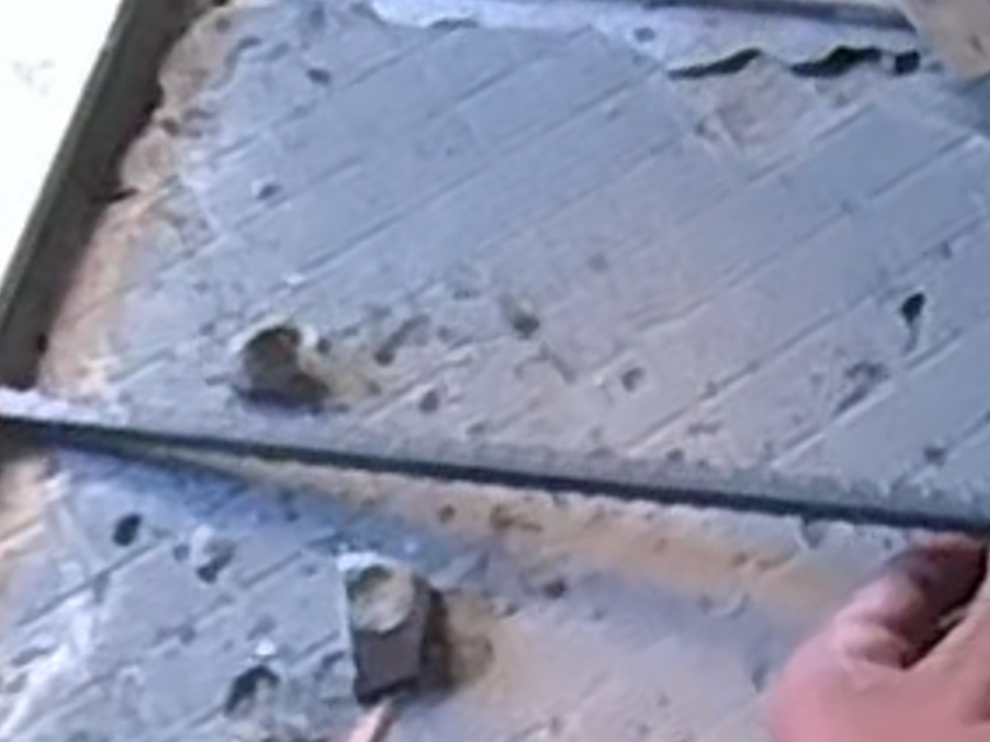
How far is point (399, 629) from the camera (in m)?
0.535
